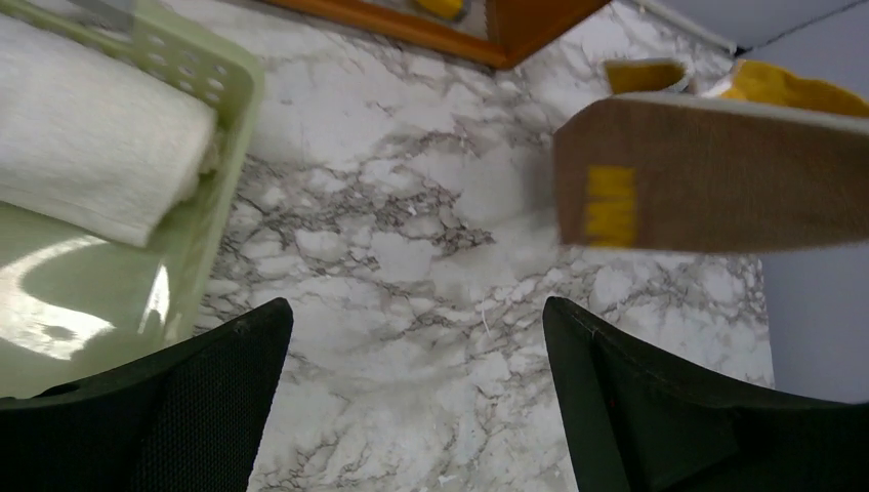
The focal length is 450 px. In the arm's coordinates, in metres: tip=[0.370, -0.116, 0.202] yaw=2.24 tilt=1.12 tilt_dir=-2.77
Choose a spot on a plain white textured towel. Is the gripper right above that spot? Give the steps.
Plain white textured towel: pixel (107, 135)
Spot straight below the gripper: (280, 315)
Error right in the image ≈ -0.102 m
Error up in the image ≈ 0.083 m
Image right, in the arm's axes = (cos(yaw), sin(yaw)) = (cos(2.24), sin(2.24)) = (-0.620, 0.784)
Image up, in the arm's axes = (-sin(yaw), cos(yaw)) = (-0.784, -0.620)
Move = error right · image right + error up · image up = -0.102 · (-0.620, 0.784) + 0.083 · (-0.784, -0.620) = (-0.002, -0.131) m
Goal = tip + move = (0.370, -0.116) + (-0.002, -0.131) = (0.368, -0.247) m
Distance to move = √((-0.002)² + (-0.131)²) = 0.131 m
Lined up (within 0.02 m)? 0.131 ≥ 0.02, so no
